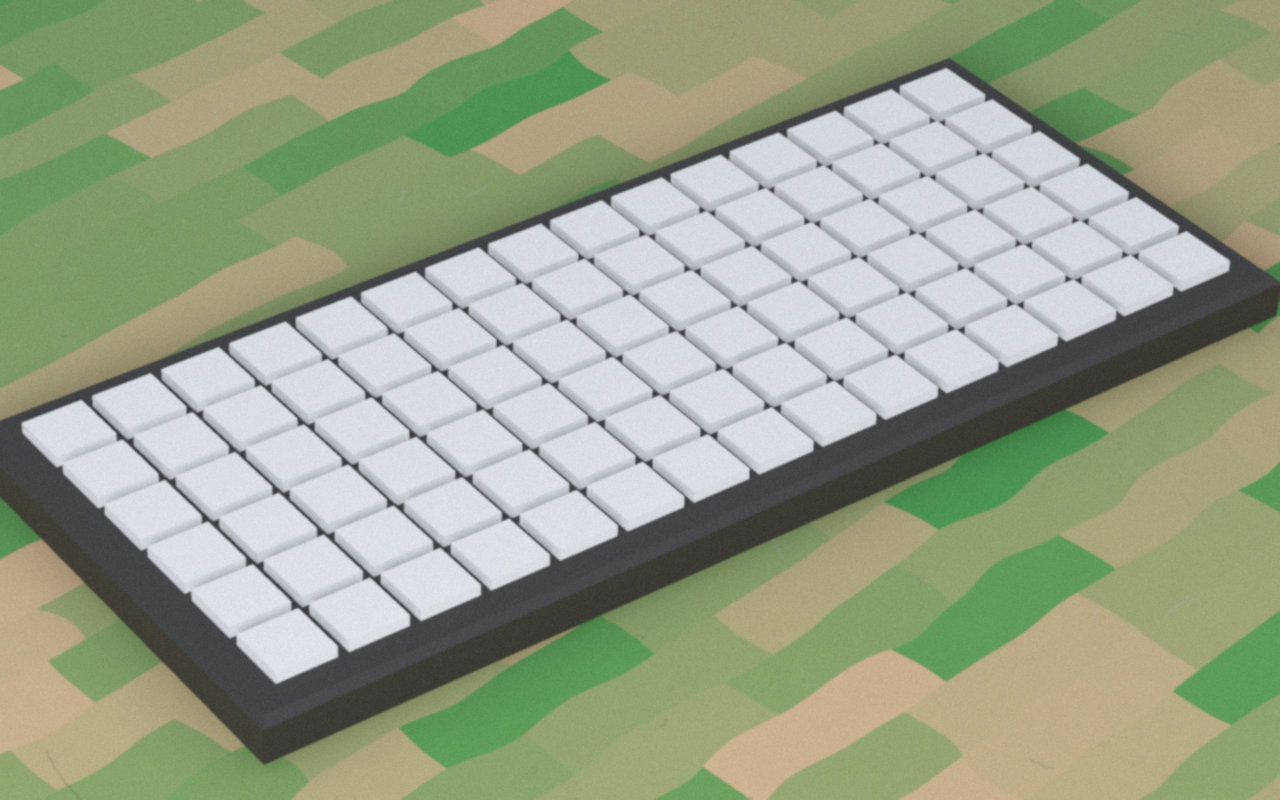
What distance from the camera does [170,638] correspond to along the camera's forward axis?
92.0cm

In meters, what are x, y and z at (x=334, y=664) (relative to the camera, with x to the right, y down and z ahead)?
(-0.067, 0.058, 0.910)

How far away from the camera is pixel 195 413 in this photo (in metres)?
0.984

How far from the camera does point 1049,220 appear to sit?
105.4cm

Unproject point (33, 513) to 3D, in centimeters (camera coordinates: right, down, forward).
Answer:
(-14.0, 2.6, 96.1)

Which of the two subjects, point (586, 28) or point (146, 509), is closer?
point (146, 509)

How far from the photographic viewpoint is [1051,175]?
107.4 cm

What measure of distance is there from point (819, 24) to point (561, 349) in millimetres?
197

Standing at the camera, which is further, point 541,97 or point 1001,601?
point 541,97

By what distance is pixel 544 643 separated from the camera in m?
0.940

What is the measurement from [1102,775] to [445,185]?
276mm

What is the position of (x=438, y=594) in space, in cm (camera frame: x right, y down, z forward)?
(-4.5, 4.3, 92.6)

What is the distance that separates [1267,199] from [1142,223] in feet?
0.186

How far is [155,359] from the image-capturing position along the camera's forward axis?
3.363 ft

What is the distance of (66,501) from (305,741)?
0.304 feet

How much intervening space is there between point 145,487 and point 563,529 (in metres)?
0.098

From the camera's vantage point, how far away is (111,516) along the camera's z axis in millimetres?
949

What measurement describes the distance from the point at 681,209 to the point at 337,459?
13.5 cm

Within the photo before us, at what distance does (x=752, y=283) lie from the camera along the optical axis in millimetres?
1028

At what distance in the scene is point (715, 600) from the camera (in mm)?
954

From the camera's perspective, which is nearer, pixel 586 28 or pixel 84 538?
pixel 84 538
